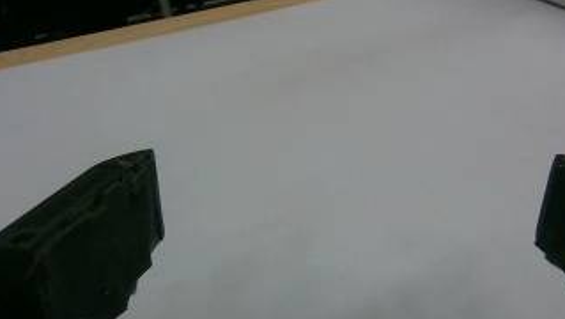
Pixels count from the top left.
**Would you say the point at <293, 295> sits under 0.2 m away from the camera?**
Yes

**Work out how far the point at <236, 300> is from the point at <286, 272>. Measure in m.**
0.025 m

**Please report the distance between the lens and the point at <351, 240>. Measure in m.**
0.189 m

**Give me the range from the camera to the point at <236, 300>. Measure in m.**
0.170 m

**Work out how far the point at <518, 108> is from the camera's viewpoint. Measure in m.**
0.259 m

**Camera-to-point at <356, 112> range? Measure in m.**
0.270 m

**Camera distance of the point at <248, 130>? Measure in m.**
0.261 m

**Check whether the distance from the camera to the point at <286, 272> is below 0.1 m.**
No

